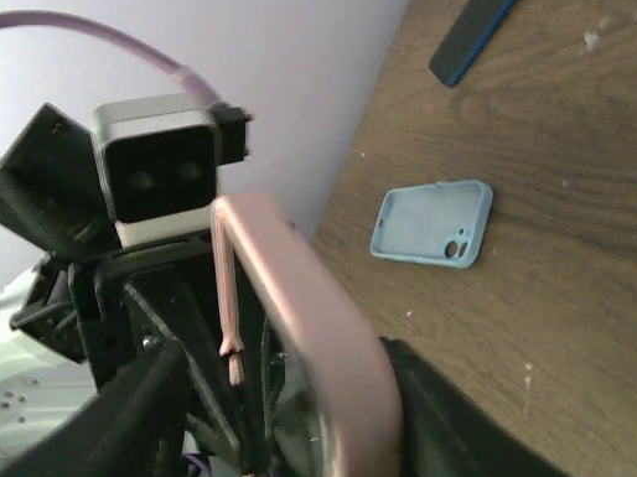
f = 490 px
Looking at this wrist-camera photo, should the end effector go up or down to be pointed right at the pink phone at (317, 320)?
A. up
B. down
A
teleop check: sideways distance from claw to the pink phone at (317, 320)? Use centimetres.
Right: 0.6 cm
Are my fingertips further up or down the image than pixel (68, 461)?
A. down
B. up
B
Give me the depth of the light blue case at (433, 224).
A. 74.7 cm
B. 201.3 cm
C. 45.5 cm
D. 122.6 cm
C
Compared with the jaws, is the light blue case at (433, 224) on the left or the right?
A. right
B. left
A
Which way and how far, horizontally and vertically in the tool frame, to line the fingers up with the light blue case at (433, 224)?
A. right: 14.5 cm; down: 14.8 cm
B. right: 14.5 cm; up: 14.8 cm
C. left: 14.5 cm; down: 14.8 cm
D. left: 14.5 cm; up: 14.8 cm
A
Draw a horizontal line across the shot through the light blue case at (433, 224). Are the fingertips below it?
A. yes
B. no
A
